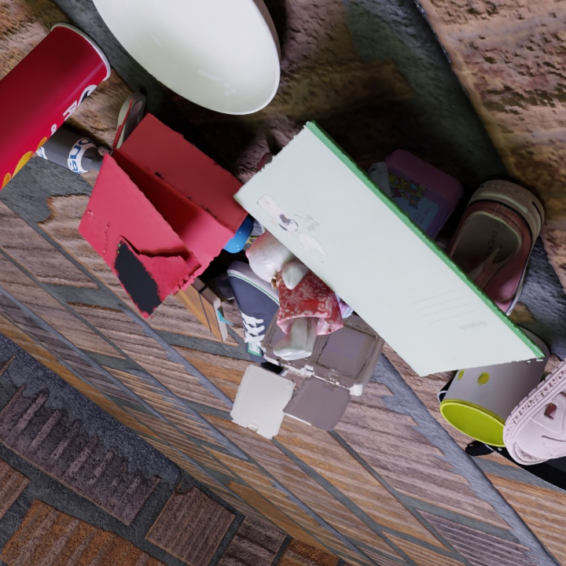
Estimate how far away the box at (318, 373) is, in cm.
88.0
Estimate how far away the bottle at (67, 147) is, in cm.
89.9
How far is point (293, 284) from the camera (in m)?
0.69
